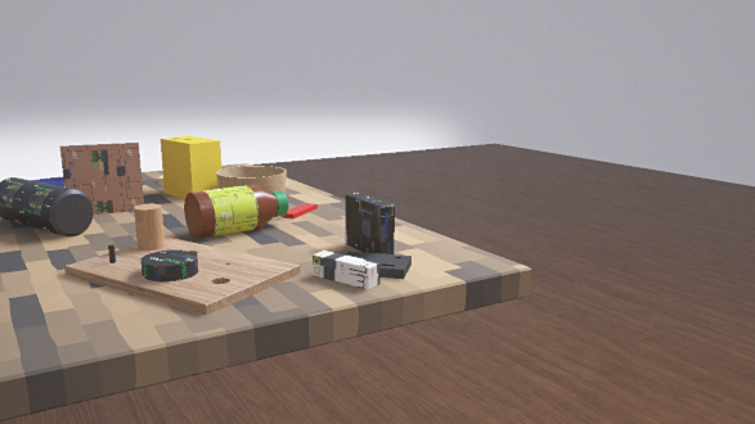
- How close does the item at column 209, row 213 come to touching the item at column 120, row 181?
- Roughly 0.139 metres.
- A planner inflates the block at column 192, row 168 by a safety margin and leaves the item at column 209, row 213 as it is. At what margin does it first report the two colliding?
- Roughly 0.156 metres.
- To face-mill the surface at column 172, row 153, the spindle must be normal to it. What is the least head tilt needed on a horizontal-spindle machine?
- Roughly 0°.
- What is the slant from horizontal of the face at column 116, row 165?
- Roughly 90°.
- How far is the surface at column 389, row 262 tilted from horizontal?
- Roughly 2°.
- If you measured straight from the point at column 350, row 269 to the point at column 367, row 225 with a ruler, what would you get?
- Roughly 0.096 metres.
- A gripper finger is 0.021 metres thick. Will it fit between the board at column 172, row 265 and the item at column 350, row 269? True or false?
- False.
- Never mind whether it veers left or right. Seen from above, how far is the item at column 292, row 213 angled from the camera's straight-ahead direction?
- Roughly 23°.
